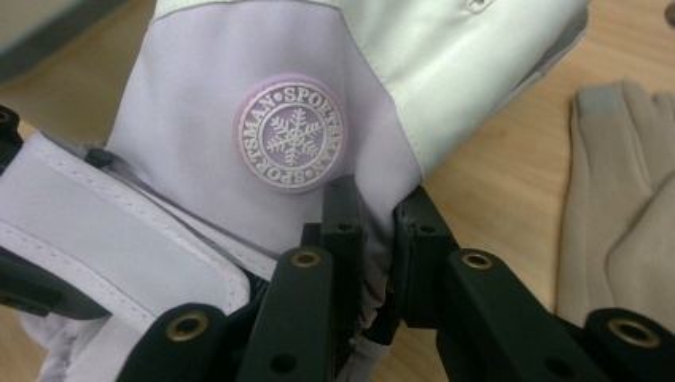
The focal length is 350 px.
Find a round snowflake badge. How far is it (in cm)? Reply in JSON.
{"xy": [292, 134], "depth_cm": 9.0}
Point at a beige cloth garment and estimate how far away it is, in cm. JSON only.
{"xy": [616, 242], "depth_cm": 16.8}
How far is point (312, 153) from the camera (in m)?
0.093
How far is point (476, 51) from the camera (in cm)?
8.9
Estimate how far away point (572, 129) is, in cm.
21.0
